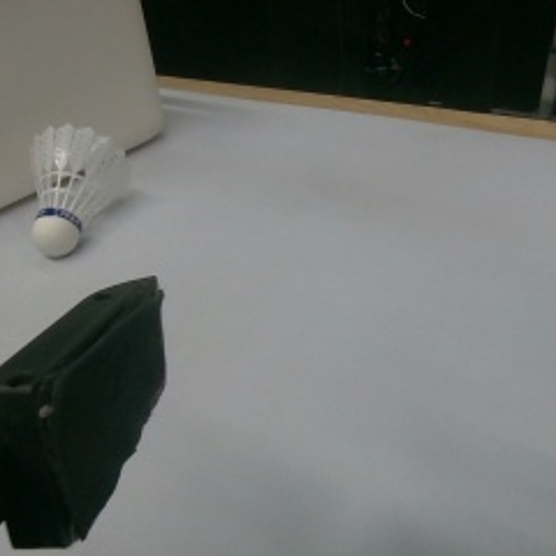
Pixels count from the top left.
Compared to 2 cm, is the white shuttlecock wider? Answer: yep
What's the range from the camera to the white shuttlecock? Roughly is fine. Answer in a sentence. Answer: From where the picture was taken, the white shuttlecock is about 31 cm away.
